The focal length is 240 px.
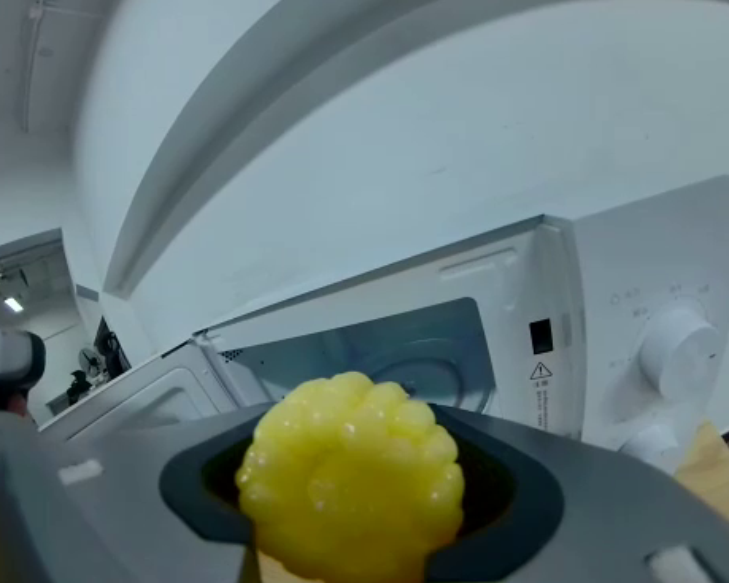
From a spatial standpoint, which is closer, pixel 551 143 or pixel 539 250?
pixel 539 250

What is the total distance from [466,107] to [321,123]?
31.2 centimetres

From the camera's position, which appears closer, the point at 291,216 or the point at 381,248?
the point at 381,248

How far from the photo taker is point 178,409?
21.0 cm

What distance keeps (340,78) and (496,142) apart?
358mm

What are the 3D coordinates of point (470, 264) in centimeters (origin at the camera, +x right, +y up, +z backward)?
(5.6, 1.4, -12.1)

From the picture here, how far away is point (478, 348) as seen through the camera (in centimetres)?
34.0

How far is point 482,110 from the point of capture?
0.354 m

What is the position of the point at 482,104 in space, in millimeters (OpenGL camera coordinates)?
(217, 344, -349)

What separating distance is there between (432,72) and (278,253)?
0.567 meters

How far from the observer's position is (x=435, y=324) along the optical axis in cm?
41.4

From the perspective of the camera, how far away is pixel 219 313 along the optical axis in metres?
0.873

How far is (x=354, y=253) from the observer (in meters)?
0.550

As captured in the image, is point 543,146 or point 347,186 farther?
point 347,186

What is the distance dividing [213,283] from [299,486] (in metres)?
0.949

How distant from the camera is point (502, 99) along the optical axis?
33.1cm

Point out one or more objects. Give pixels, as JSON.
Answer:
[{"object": "control dial", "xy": [677, 355]}]

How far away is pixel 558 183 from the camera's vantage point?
34.3 centimetres
